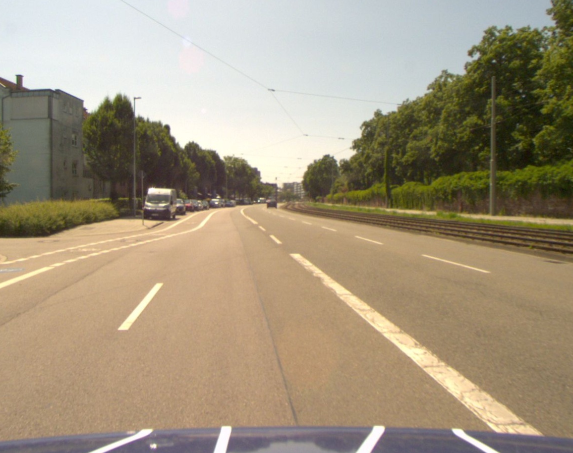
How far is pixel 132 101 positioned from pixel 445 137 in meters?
28.2

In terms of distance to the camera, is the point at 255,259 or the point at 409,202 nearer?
the point at 255,259

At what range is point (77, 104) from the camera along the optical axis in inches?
1595

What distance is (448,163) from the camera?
51.2 metres

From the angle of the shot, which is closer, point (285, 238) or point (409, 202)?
point (285, 238)

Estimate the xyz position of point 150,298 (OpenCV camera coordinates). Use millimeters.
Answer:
(-2351, 1222, 7496)

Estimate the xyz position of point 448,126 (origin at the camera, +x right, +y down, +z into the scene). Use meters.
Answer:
(13.88, -8.91, 41.81)

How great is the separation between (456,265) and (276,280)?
16.4ft

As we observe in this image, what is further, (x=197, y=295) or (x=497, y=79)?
(x=497, y=79)

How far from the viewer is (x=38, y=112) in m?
36.1

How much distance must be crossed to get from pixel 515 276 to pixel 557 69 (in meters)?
27.6

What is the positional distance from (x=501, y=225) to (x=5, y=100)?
38870mm

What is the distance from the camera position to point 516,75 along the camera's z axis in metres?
38.2

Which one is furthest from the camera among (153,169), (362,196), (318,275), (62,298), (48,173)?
(362,196)

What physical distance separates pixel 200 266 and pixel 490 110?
34.3 metres

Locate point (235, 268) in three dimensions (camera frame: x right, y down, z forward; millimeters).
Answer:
(-1289, 977, 10658)

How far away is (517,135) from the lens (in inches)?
1718

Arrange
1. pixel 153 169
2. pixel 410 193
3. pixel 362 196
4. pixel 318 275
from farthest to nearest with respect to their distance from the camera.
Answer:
pixel 362 196 > pixel 410 193 > pixel 153 169 > pixel 318 275

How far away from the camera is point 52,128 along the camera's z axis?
36.3 metres

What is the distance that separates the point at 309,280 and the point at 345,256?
3965 mm

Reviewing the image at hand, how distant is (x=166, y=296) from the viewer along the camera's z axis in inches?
299

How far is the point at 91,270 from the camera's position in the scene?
34.3 ft

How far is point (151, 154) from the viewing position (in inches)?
1650
